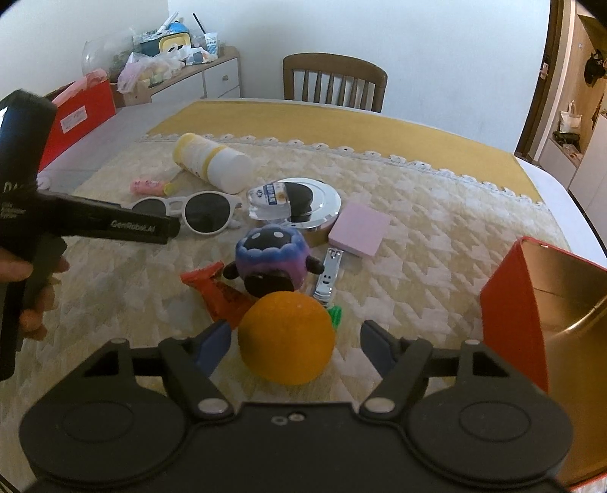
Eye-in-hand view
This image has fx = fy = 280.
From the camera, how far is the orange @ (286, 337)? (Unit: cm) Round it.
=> approximately 14 cm
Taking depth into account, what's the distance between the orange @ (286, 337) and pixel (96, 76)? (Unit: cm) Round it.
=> approximately 73 cm
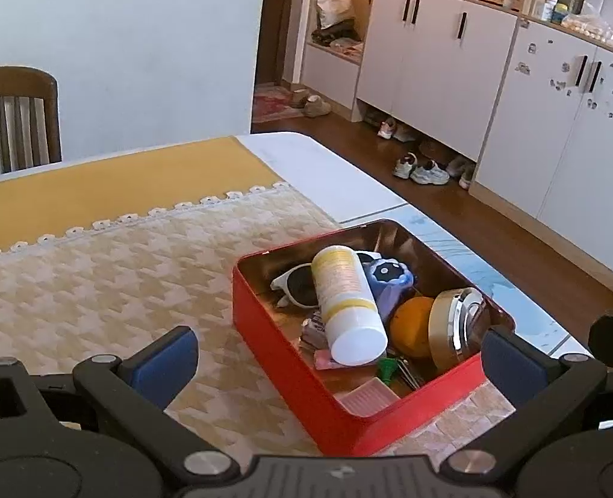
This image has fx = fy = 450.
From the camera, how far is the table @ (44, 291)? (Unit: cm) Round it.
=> approximately 39 cm
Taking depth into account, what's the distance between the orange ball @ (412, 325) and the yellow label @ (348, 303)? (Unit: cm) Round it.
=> approximately 6 cm
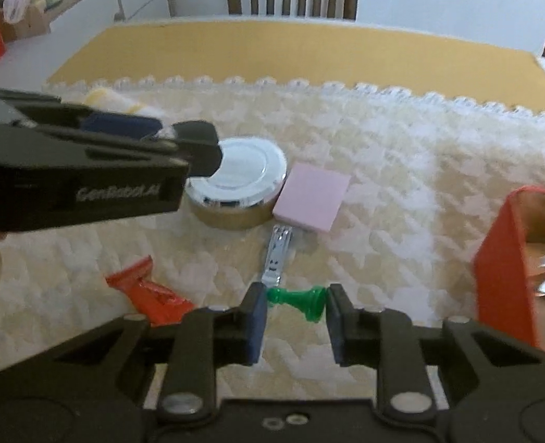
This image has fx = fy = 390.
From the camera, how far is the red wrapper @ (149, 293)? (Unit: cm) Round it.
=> approximately 22 cm
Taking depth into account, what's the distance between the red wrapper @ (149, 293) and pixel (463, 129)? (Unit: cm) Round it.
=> approximately 30 cm
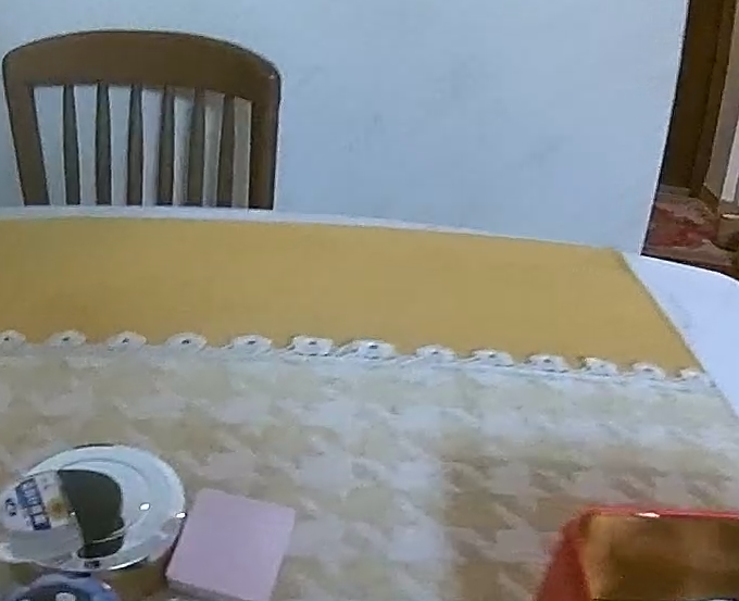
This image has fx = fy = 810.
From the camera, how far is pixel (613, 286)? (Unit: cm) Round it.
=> approximately 58 cm
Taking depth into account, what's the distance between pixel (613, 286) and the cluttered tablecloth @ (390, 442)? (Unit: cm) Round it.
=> approximately 27 cm
